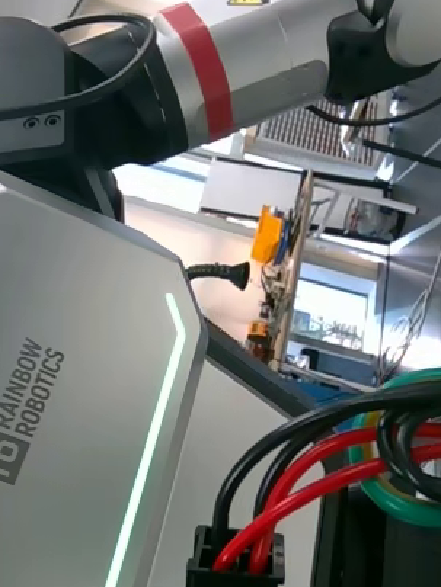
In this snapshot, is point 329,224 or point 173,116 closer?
point 173,116

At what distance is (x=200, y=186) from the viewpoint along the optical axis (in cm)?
410.9

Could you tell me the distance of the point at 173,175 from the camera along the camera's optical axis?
4.163 metres

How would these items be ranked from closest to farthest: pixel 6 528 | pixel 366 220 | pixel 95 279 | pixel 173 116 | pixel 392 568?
pixel 6 528
pixel 95 279
pixel 392 568
pixel 173 116
pixel 366 220

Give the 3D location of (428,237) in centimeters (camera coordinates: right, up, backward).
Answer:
(108.4, 28.8, -299.2)

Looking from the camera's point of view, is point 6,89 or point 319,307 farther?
point 319,307

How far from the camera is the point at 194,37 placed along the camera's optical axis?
37.9 centimetres

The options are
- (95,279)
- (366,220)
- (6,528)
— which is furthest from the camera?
(366,220)

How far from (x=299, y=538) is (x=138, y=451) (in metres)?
0.099

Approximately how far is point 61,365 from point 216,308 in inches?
128.73

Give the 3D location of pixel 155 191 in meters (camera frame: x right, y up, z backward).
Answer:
(-0.453, 0.704, -4.096)

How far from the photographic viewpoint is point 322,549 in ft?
0.908

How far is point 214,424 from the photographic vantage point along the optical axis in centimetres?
26.7

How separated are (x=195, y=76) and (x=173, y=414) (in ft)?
0.767

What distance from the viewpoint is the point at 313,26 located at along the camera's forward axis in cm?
39.4

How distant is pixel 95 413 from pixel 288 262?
305.9 cm

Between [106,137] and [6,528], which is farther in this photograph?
[106,137]

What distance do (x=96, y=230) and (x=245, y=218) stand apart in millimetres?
3600

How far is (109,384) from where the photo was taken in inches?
9.35

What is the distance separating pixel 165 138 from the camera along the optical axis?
400 mm

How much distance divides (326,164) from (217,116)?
3.494m

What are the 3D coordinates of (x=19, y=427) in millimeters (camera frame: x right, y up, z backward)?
(-75, -50, -211)

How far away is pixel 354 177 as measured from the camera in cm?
378.5
